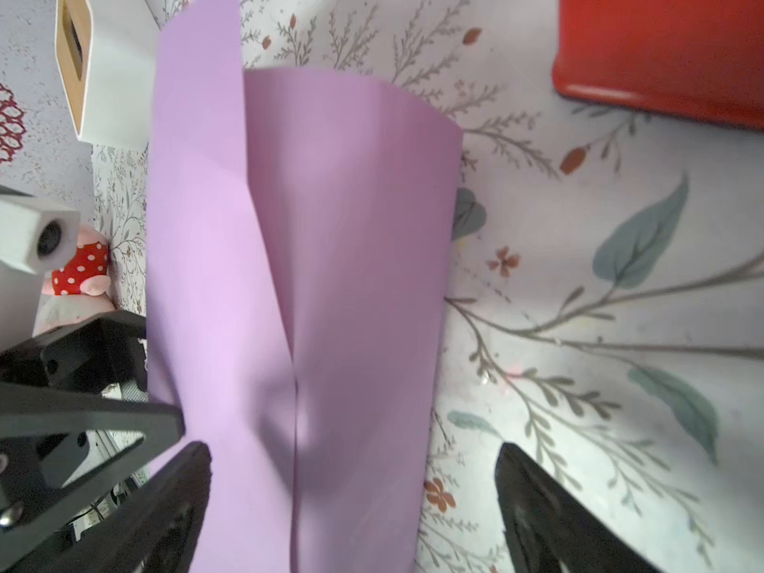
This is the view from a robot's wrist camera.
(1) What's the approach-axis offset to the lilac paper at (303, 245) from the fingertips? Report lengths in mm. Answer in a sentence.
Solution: Along the gripper's pointing direction, the lilac paper at (303, 245) lies ahead of the fingertips by 19 millimeters.
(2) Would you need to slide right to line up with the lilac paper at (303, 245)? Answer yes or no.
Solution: no
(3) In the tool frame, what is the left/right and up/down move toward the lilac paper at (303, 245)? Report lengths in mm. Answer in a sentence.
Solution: Aligning the claw with the lilac paper at (303, 245) in the gripper's frame takes 14 millimeters left and 57 millimeters up.
